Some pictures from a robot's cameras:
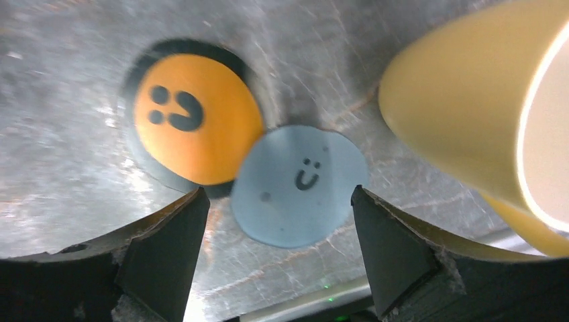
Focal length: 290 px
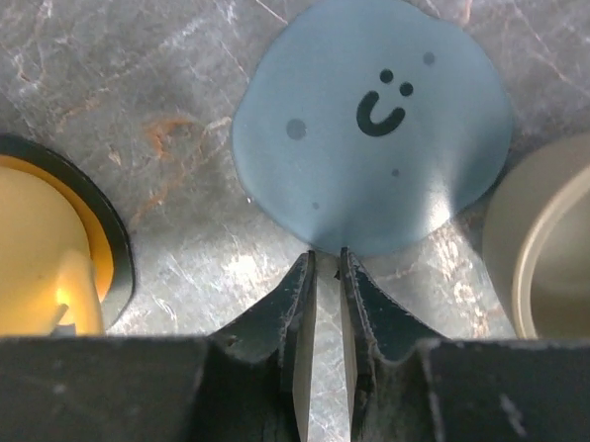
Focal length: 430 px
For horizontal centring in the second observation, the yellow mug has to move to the right.
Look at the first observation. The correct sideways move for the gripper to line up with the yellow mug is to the right.
